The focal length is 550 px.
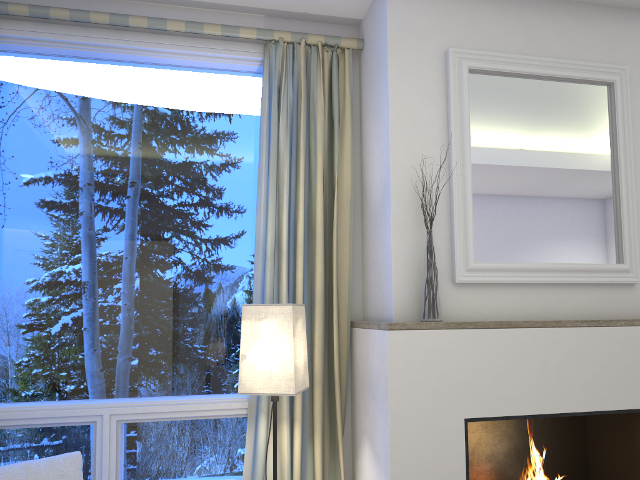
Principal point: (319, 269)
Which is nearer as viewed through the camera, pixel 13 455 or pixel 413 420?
pixel 413 420

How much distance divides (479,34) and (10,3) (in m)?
1.87

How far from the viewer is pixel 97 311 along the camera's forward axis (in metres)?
2.30

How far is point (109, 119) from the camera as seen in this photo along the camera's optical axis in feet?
7.79

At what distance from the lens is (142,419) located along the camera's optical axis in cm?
225

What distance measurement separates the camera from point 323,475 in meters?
2.30

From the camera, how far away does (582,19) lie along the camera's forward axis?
2394 millimetres

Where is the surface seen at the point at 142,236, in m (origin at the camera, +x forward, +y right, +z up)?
(2.37, -0.76, 0.14)

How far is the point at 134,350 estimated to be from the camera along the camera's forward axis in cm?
232

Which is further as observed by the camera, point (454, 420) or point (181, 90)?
point (181, 90)

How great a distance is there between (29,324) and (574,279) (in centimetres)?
222

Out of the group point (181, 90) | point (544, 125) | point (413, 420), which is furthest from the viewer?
point (181, 90)

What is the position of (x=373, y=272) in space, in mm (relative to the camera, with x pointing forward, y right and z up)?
(2335, 225, -13)

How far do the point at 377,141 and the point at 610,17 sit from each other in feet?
3.91

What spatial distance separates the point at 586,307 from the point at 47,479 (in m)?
2.10

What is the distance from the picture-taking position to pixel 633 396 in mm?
2185

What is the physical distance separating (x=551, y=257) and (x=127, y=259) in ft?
5.78

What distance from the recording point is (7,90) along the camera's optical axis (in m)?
2.30

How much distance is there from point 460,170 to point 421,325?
25.3 inches

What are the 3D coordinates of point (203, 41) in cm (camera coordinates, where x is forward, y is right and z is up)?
(240, -51, 99)

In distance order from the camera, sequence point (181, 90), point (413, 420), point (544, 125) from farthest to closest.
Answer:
point (181, 90) → point (544, 125) → point (413, 420)

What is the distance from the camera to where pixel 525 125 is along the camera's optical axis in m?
2.28

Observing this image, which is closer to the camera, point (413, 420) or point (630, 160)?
point (413, 420)
